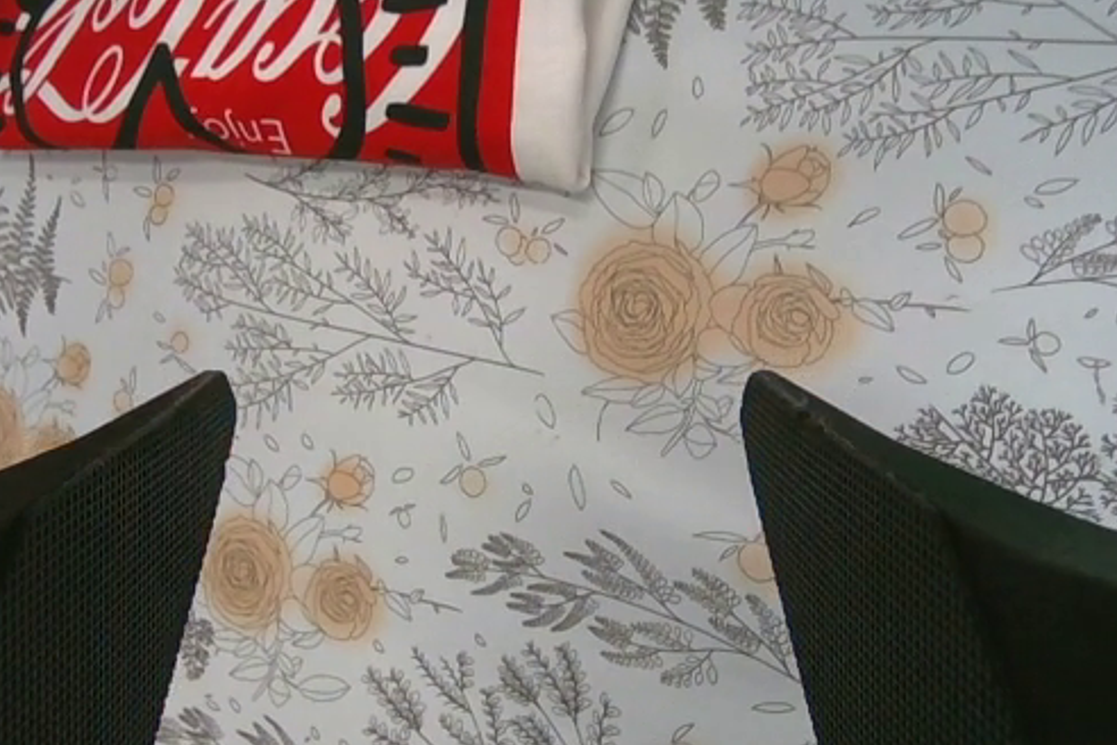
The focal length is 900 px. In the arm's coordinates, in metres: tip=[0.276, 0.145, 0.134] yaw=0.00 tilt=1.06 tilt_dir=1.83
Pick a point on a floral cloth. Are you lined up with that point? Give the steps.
Floral cloth: pixel (909, 130)
Going straight down, the gripper lands at: (670, 393)
Error right in the picture ≈ 0.067 m
Error up in the picture ≈ 0.069 m
Picture right, in the arm's axes = (cos(yaw), sin(yaw)) = (cos(0.00), sin(0.00)) = (1.000, 0.000)
Picture up, in the arm's axes = (-sin(yaw), cos(yaw)) = (0.000, 1.000)
Move = error right × picture right + error up × picture up = 0.067 × (1.000, 0.000) + 0.069 × (0.000, 1.000) = (0.067, 0.069) m
New position = tip + move = (0.276, 0.145) + (0.067, 0.069) = (0.343, 0.214) m
Distance to move = √(0.067² + 0.069²) = 0.096 m
Lined up (within 0.02 m)? 0.096 ≥ 0.02, so no
